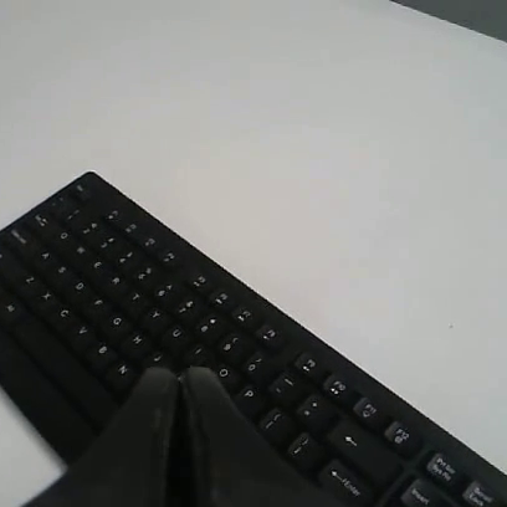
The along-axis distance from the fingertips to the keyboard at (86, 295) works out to 10.0 inches.
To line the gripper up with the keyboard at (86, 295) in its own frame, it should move 2.0 inches left and 2.9 inches down.
